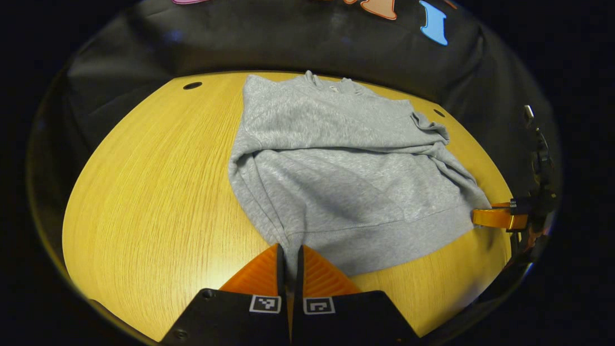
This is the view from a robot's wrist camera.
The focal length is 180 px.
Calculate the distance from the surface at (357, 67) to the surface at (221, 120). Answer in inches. approx. 18.0 inches
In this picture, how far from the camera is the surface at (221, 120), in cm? approx. 25.2 centimetres
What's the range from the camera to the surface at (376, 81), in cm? approx. 49.5 centimetres
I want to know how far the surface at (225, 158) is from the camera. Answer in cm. approx. 20.0 centimetres
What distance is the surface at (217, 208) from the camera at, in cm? approx. 15.5 centimetres
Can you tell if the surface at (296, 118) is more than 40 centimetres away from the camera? no
